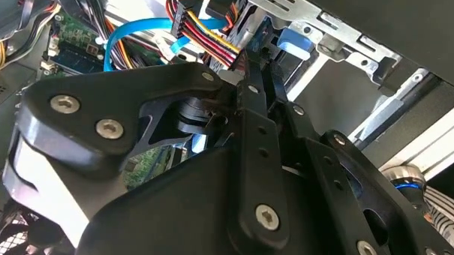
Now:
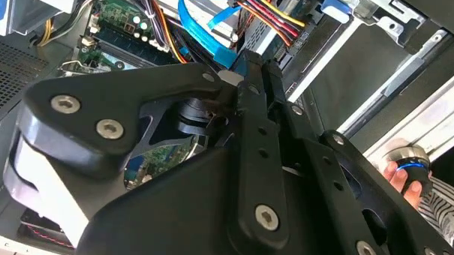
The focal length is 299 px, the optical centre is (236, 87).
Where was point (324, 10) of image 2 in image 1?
[280, 45]
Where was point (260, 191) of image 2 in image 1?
on the gripper
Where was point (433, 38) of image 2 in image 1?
[413, 78]
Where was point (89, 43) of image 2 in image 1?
[49, 67]
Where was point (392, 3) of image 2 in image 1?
[360, 40]
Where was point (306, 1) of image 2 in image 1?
[266, 30]
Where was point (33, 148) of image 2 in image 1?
on the gripper
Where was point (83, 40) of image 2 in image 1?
[42, 63]
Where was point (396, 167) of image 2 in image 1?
hidden
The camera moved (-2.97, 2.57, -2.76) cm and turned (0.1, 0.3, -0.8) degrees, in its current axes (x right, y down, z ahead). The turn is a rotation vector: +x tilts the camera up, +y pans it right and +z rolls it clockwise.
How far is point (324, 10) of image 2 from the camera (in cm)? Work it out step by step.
Same point in image 1: (280, 45)
Lens distortion: small
Without the rotation = (280, 45) rotated by (-0.1, -0.3, 0.8) degrees = (279, 46)
Parallax in x = 279 − 324 = -45 px
Pixels from centre = 279 − 236 = 43 px
Depth = (focal length × move right − pixels from centre × move ahead) ÷ parallax = (299 × (-2.97) − 43 × (-2.76)) ÷ (-45) = (-888.03 − (-118.68)) ÷ (-45) = -769.35 ÷ (-45) = 17.1 cm
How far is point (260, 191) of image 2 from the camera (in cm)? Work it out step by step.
Same point in image 1: it moves with the camera, so can't triangulate
Estimated depth ≈ 7.1 cm
